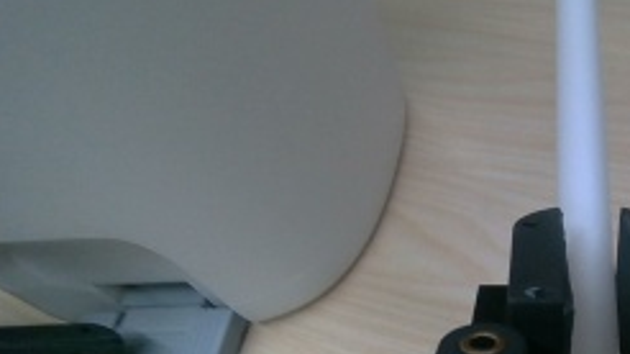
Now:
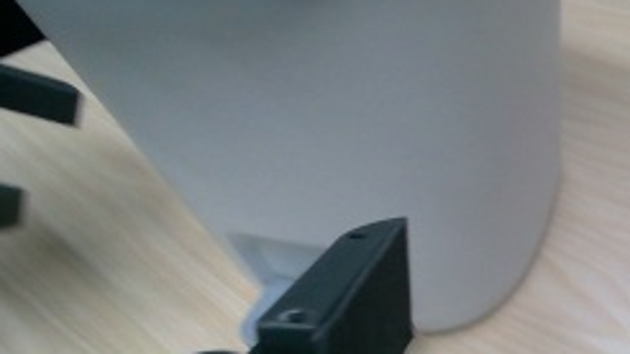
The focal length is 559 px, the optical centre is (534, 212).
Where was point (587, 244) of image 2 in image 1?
[442, 189]
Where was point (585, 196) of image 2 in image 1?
[438, 138]
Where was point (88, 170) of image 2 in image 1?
out of view
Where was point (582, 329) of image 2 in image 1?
[439, 282]
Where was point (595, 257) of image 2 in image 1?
[451, 202]
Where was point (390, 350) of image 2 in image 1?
on the gripper
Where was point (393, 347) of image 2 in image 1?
on the gripper
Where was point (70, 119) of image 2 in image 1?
out of view
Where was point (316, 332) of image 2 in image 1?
on the gripper
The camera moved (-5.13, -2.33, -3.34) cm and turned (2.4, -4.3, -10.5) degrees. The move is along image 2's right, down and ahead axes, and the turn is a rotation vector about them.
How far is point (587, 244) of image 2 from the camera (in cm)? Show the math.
Match in image 1: (442, 189)
Lens distortion: small
Without the rotation = (442, 189) rotated by (-2.4, 4.3, 10.5) degrees = (488, 200)
Disparity in x = 488 - 587 = -99 px
Pixels from centre = 488 - 534 = -46 px
Depth = (focal length * move right - pixels from centre * move ahead) / disparity = (559 * (-5.13) - (-46) * (-3.34)) / (-99) = (-2867.67 - 153.64) / (-99) = -3021.31 / (-99) = 30.5 cm
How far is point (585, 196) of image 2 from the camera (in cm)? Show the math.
Match in image 1: (438, 138)
Lens distortion: small
Without the rotation = (438, 138) rotated by (-2.4, 4.3, 10.5) degrees = (494, 150)
Disparity in x = 494 - 585 = -91 px
Pixels from centre = 494 - 534 = -40 px
Depth = (focal length * move right - pixels from centre * move ahead) / disparity = (559 * (-5.13) - (-40) * (-3.34)) / (-91) = (-2867.67 - 133.6) / (-91) = -3001.27 / (-91) = 33.0 cm
